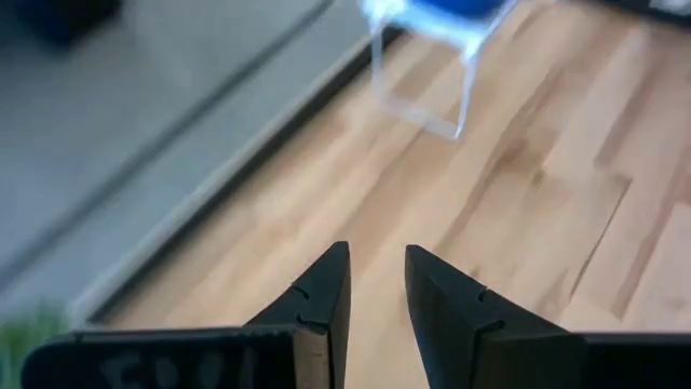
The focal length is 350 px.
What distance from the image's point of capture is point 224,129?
1.627m

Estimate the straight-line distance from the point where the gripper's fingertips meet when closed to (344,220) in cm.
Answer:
29.3

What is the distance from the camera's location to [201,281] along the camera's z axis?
38.7cm

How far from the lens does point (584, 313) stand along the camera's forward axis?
326 mm

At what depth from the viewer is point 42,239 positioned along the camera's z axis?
1.446m

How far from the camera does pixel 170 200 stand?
1465 mm

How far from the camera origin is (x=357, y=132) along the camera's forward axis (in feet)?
1.511

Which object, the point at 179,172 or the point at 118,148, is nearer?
the point at 179,172

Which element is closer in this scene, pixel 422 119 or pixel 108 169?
pixel 422 119

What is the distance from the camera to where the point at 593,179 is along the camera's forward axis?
0.391m

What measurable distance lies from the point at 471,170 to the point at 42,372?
421 millimetres

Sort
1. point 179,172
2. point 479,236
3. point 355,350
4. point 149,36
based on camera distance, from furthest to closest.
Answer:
point 149,36, point 179,172, point 479,236, point 355,350

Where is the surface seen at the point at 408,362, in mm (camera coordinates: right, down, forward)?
(56, 154, 325)

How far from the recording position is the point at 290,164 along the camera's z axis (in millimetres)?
448

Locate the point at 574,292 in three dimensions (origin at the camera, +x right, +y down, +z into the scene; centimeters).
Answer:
(22.0, 9.2, 33.7)

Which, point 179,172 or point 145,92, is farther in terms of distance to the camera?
point 145,92

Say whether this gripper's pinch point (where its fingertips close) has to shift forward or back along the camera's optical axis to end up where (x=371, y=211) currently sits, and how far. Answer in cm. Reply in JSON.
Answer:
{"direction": "forward", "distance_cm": 29.5}

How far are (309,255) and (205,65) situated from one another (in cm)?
182.5

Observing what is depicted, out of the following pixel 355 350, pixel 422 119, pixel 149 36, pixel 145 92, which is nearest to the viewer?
pixel 355 350

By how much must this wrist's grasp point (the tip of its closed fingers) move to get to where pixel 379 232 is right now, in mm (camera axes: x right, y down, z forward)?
(24, 20, 281)

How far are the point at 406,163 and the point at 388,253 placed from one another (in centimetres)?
11.8

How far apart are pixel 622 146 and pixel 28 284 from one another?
187.8 centimetres

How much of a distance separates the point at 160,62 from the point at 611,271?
221.8cm

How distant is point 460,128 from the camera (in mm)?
444

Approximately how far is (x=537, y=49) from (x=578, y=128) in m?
0.146

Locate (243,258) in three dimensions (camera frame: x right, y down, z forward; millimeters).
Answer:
(-118, 69, 394)

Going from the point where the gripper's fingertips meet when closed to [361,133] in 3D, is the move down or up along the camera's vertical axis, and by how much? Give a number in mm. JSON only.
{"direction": "up", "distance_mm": 103}
